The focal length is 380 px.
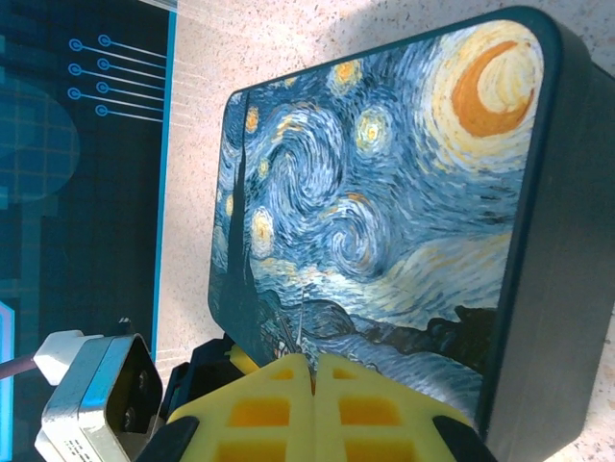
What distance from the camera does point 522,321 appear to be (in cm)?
8.2

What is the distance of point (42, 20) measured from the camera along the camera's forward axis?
22.00 inches

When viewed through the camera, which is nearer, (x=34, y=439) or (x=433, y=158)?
(x=433, y=158)

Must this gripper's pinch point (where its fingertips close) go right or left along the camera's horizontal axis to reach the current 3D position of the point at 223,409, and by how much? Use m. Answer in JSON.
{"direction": "left", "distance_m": 0.017}

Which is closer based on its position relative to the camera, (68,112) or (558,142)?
(558,142)

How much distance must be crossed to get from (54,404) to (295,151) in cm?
12.7

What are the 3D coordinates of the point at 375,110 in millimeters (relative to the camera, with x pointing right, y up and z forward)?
(20, 37, 112)

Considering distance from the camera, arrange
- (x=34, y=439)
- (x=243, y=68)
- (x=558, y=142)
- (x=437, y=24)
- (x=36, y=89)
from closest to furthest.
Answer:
(x=558, y=142) → (x=437, y=24) → (x=243, y=68) → (x=36, y=89) → (x=34, y=439)

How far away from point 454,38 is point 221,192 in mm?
150

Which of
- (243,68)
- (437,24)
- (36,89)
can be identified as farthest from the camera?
(36,89)

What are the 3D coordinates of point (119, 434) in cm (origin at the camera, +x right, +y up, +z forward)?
(-7.1, -7.5, 14.0)

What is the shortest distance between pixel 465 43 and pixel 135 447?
18.2 centimetres

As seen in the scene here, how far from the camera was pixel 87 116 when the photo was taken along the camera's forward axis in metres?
0.608

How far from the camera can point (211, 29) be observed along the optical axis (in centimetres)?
45.0

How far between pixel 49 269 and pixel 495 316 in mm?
702

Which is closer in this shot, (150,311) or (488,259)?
(488,259)

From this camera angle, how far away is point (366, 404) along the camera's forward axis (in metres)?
0.072

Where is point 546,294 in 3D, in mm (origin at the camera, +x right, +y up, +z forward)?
(56, -14, 87)

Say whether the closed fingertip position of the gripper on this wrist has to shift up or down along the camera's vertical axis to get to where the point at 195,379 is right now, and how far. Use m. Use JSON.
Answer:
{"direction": "down", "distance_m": 0.046}

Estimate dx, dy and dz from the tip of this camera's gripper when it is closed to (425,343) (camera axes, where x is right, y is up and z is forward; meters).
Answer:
(0.028, 0.007, 0.003)

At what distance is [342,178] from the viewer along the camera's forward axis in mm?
124

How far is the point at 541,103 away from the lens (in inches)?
2.90

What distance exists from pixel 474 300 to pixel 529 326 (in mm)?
15

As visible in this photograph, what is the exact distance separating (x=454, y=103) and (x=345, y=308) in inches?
2.68

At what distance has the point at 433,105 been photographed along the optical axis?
94mm

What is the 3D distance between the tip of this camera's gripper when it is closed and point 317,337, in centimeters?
4.1

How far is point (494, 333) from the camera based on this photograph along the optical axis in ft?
0.266
